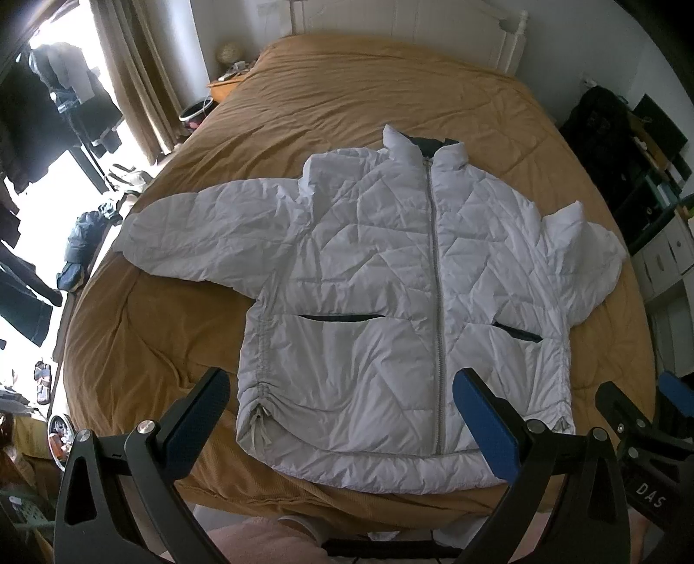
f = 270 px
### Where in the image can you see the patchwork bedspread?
There isn't a patchwork bedspread in this view.

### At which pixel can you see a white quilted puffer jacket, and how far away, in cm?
<390, 303>, 44 cm

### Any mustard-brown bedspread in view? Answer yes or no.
yes

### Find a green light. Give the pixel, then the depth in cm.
I'd need a view that shows the green light, and this one doesn't.

